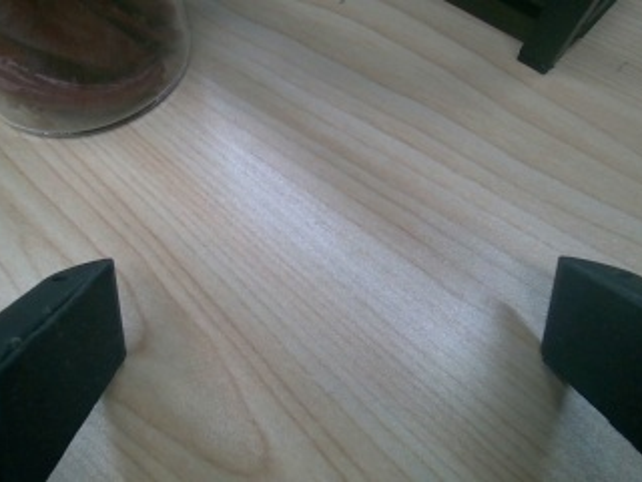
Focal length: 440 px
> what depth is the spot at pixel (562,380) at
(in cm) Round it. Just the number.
10
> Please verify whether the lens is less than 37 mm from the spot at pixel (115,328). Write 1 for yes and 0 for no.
0
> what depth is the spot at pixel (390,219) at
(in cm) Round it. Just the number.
11
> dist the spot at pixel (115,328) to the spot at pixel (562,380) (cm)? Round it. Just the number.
9
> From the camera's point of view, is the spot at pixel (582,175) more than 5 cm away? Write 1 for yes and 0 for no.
1
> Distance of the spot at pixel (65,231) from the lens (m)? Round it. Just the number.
0.10
